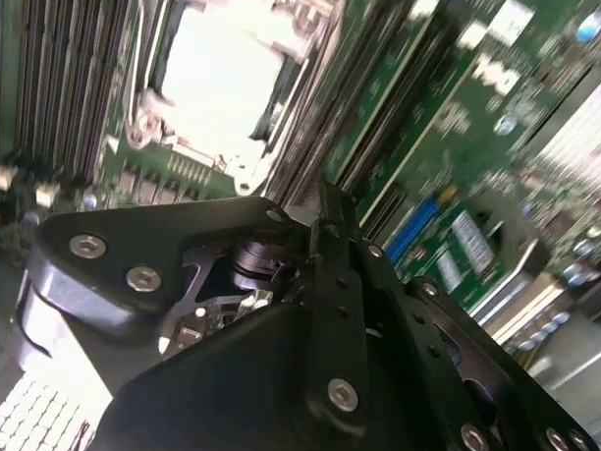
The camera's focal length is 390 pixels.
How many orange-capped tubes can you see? None in view.
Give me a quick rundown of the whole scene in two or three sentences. A black gripper with silver screws is held over the inside of a computer, above a green circuit board. Near the top, a metal-framed processor area is washed out by glare, with long dark slots on either side. To the right are more electronics, including something blue and a small green board with white labels.
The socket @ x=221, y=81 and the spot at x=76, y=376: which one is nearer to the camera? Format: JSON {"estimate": "spot at x=76, y=376"}
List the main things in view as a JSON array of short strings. ["black gripper", "green circuit board", "processor socket with metal frame", "long dark memory slots", "blue strip connector", "small green board with white labels", "silver screws"]
